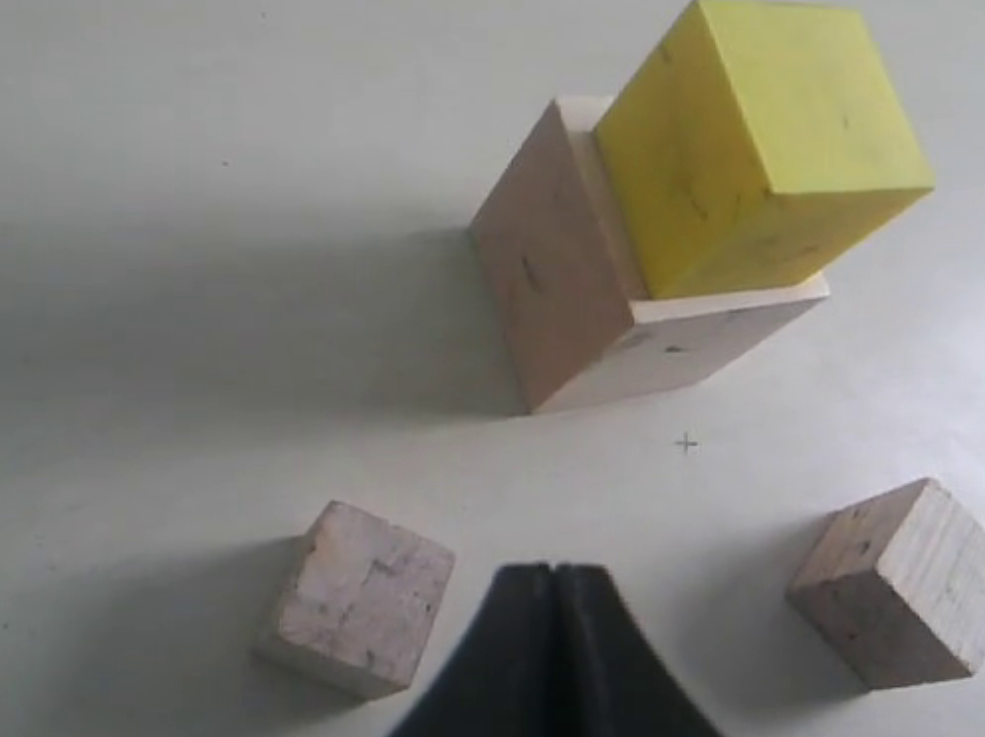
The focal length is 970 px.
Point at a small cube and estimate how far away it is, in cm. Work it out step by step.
Location: (904, 585)
Edge pixels: (834, 516), (982, 663)
Size in pixels = √((982 - 834)² + (663 - 516)²) = 209 px
Actual size ≈ 7.3 cm
Depth = focal length · actual size / size in pixels = 970 · 7.3 / 209 = 33.9 cm
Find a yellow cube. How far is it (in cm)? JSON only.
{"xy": [760, 145], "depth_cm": 24.2}
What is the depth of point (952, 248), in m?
0.482
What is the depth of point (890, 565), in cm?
32.6
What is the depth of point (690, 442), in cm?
37.3
